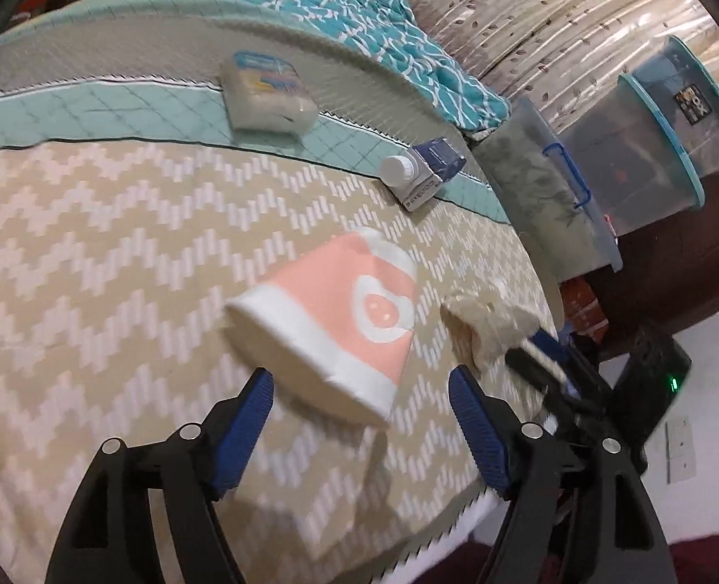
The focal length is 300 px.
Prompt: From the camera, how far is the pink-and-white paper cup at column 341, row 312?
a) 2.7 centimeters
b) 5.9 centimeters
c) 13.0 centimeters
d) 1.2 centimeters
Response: c

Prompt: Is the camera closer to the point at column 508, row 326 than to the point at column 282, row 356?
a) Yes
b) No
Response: b

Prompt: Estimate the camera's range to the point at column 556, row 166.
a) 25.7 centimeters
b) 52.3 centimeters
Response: b

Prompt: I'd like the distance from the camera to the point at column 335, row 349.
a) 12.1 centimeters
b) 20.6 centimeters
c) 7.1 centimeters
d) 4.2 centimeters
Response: a

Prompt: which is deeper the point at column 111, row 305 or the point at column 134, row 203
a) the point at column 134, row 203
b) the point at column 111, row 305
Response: a

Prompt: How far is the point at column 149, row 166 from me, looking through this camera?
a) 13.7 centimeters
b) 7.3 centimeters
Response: a

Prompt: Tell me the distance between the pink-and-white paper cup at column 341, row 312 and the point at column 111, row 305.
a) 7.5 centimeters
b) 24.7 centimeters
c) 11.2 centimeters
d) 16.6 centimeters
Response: c

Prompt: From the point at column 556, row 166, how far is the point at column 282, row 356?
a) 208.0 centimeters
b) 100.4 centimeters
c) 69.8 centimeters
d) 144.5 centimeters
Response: c

